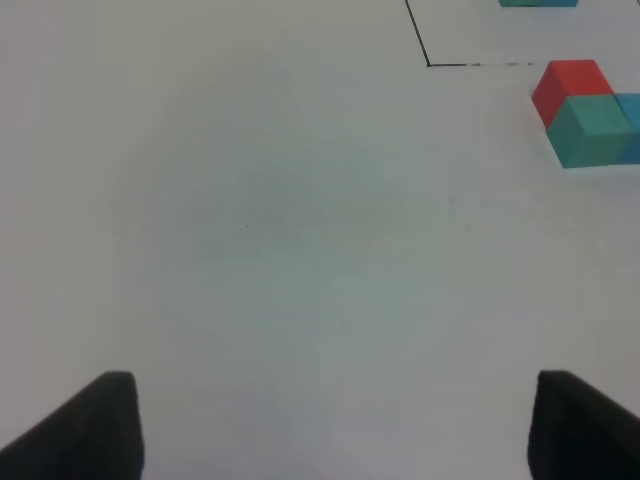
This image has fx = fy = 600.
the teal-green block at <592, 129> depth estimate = 0.46 metres.
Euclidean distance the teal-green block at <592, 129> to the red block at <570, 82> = 0.05 metres.
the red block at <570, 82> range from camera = 0.48 metres.
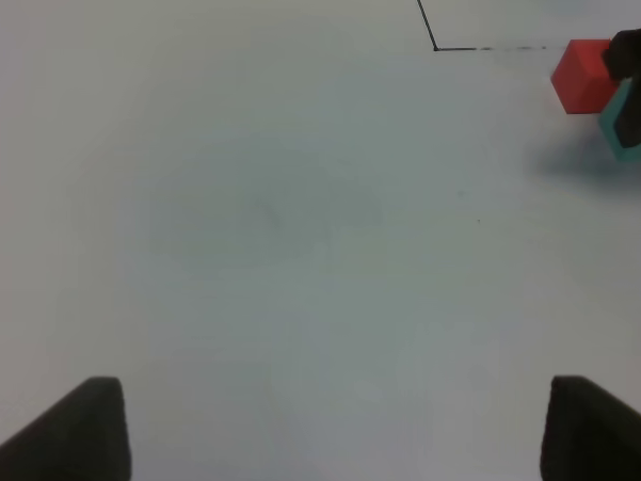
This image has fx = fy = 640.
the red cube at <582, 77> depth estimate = 0.48 metres.
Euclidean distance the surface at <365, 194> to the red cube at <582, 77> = 0.19 metres.
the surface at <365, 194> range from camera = 0.44 metres.
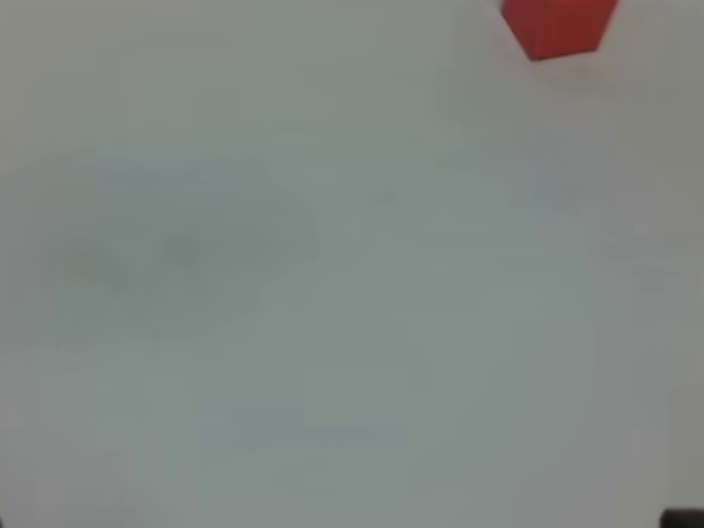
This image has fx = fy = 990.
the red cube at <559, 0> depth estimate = 0.49 metres.
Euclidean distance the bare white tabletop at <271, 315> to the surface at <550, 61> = 0.22 metres.
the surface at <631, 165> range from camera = 0.49 metres.
